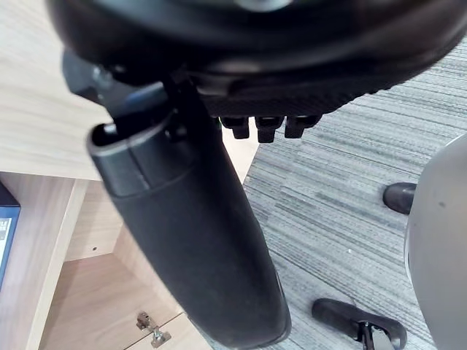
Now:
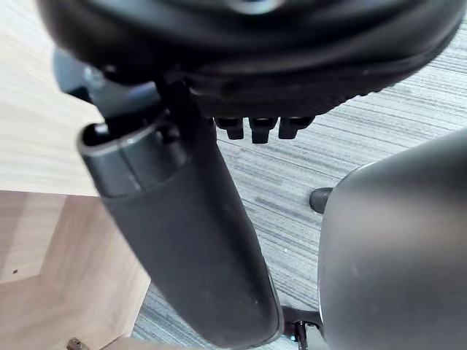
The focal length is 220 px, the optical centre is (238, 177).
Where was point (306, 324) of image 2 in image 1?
[373, 327]
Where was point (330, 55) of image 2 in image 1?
on the gripper
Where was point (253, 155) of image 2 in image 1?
[316, 148]
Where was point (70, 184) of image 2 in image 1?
hidden
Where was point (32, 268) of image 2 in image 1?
[107, 246]
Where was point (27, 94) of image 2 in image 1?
hidden
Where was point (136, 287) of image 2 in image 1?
hidden
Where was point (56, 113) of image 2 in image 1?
hidden
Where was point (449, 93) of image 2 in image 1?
out of view
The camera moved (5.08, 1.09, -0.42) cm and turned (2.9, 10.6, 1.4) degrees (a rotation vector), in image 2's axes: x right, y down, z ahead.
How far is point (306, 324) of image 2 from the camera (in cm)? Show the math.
Match in image 1: (373, 327)
Lens distortion: small
With the camera's turn undone = (373, 327) rotated by (-2.9, -10.6, -1.4) degrees = (329, 326)
Parallax in x = 329 - 306 = 23 px
Pixels from centre = 329 - 238 = 91 px
Depth = (focal length × move right - pixels from centre × move ahead) / parallax = (220 × 5.08 - 91 × (-0.42)) / 23 = (1117.6 - (-38.22)) / 23 = 1155.82 / 23 = 50.3 cm
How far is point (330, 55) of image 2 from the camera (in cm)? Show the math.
Match in image 1: it moves with the camera, so can't triangulate
Depth ≈ 4.8 cm
